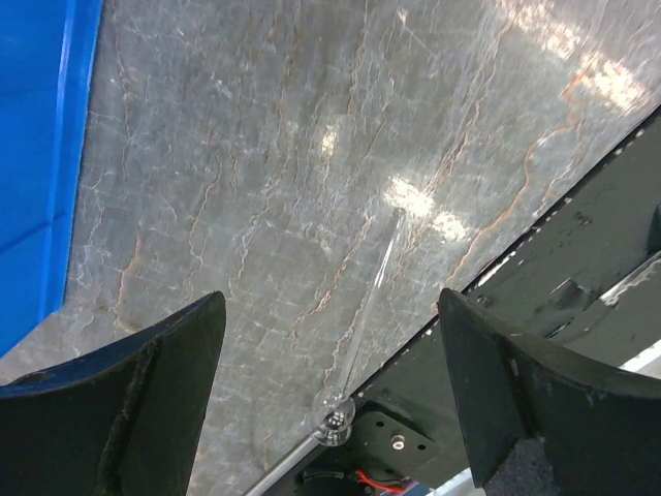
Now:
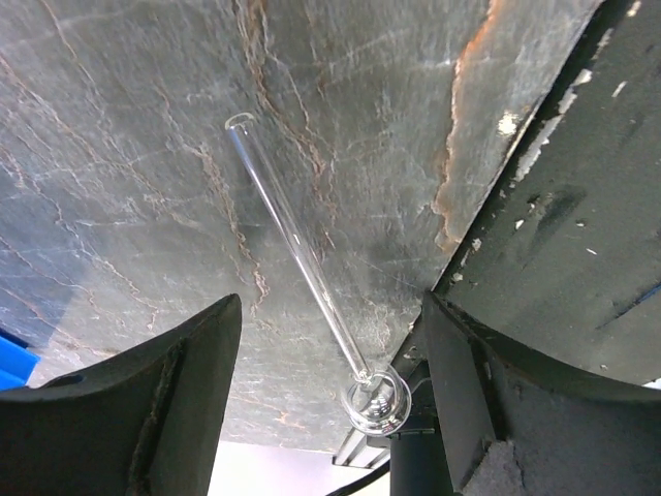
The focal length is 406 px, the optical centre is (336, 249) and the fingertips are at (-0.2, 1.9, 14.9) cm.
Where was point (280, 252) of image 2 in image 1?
[354, 283]
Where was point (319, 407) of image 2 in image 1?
[242, 450]
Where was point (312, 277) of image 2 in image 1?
[362, 307]
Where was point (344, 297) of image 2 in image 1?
[361, 328]
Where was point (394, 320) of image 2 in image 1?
[374, 356]
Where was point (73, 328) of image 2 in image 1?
[137, 290]
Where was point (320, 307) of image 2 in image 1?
[344, 331]
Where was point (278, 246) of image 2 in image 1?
[357, 279]
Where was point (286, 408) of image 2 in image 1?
[206, 448]
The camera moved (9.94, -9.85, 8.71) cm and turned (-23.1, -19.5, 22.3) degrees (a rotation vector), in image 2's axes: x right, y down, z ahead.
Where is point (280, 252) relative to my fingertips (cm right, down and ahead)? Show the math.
Match in image 1: (354, 283)
Lens distortion: small
With the camera's turn undone = (354, 283) rotated by (23.1, 19.5, -22.3) degrees = (482, 72)
Shift in x = 482 − 280 = 202 px
Pixels from centre = 482 − 336 = 146 px
Depth = (focal length × move right − pixels from centre × move ahead) ÷ shift = (406 × 9.94 − 146 × 8.71) ÷ 202 = (4035.64 − 1271.66) ÷ 202 = 2763.98 ÷ 202 = 13.7 cm
Right of the camera = (x − centre x) × depth ÷ focal length = (280 − 336) × 13.7 ÷ 406 = -1.9 cm
Down from the camera = (y − centre y) × depth ÷ focal length = (252 − 249) × 13.7 ÷ 406 = 0.1 cm
From the fingertips = (right, down, depth) − fingertips = (-1.9, 0.1, 13.7) − (-0.2, 1.9, 14.9) = (-1.7, -1.8, -1.2) cm
Would closing now pinch that exact spot? no
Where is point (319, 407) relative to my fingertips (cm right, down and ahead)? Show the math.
Match in image 1: (242, 450)
Lens distortion: small
With the camera's turn undone = (242, 450) rotated by (23.1, 19.5, -22.3) degrees = (428, 267)
Shift in y = 267 − 407 = -140 px
Pixels from centre = 267 − 249 = 18 px
Depth = (focal length × move down − pixels from centre × move ahead) ÷ shift = (406 × (-9.85) − 18 × 8.71) ÷ (-140) = (-3999.1 − 156.78) ÷ (-140) = -4155.88 ÷ (-140) = 29.7 cm
Right of the camera = (x − centre x) × depth ÷ focal length = (319 − 336) × 29.7 ÷ 406 = -1.2 cm
Down from the camera = (y − centre y) × depth ÷ focal length = (407 − 249) × 29.7 ÷ 406 = 11.6 cm
From the fingertips = (right, down, depth) − fingertips = (-1.2, 11.6, 29.7) − (-0.2, 1.9, 14.9) = (-1.0, 9.7, 14.8) cm
Would closing now pinch that exact spot? no
